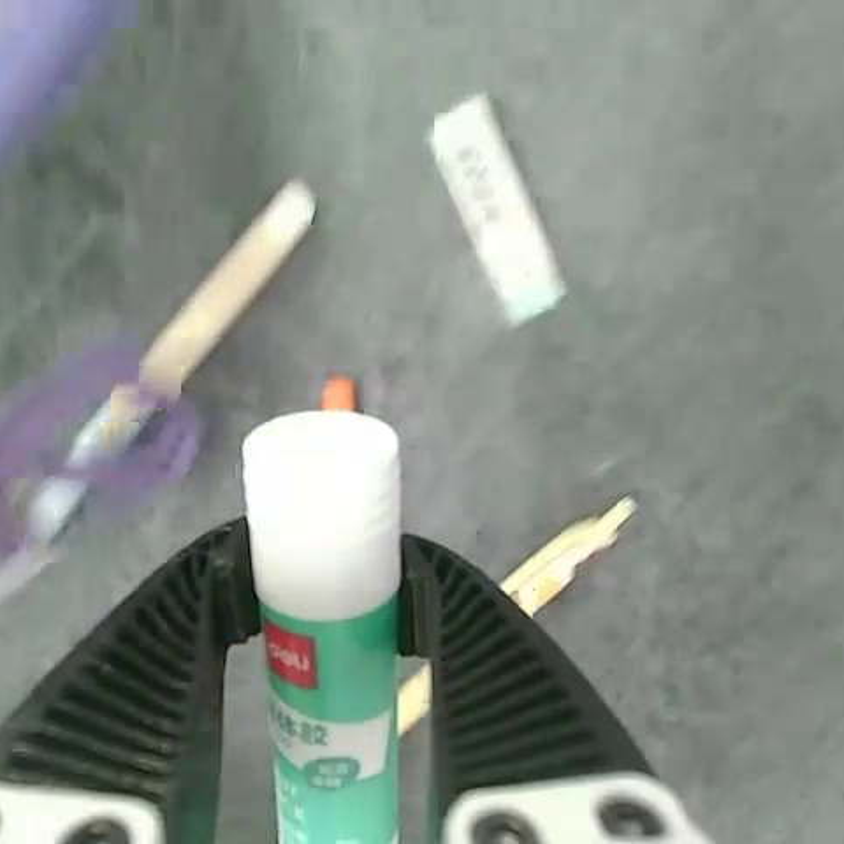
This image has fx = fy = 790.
To pick up the white eraser at (466, 139), how wide is it across?
2.2 cm
What's the real length of the white eraser at (466, 139), longest dimension?
6.6 cm
Identify the one closer to the camera: the glue stick or the orange marker at (338, 396).
the glue stick
i need the depth for the white eraser at (466, 139)
24.0 cm
